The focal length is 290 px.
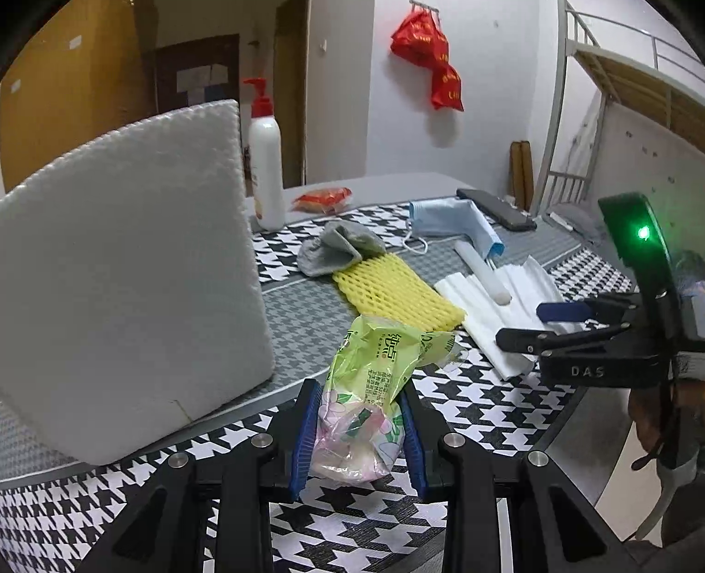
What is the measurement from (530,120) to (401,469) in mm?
2629

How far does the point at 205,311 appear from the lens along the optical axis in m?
0.120

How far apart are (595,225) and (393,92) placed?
130.6 centimetres

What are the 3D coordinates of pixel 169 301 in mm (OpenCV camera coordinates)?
(-79, 5, 105)

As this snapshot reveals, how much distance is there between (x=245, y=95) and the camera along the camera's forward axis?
2816mm

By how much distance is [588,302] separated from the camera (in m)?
0.182

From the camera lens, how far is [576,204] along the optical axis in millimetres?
1364

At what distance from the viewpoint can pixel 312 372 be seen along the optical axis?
0.183m

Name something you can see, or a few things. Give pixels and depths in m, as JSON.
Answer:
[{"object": "sheet", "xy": [489, 315], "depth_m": 0.227}, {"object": "big white foam block", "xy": [123, 268], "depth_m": 0.084}]

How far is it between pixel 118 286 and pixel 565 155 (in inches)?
100.50

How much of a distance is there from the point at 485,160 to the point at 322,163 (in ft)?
3.763

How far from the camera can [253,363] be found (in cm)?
15.6

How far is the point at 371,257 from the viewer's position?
28.2 cm

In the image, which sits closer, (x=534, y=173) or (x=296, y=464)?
(x=296, y=464)

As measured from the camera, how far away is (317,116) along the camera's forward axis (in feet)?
5.385

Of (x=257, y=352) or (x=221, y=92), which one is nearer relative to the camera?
(x=257, y=352)

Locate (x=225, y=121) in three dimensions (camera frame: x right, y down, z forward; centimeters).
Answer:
(-4.7, -6.3, 8.6)

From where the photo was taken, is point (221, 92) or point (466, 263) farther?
point (221, 92)
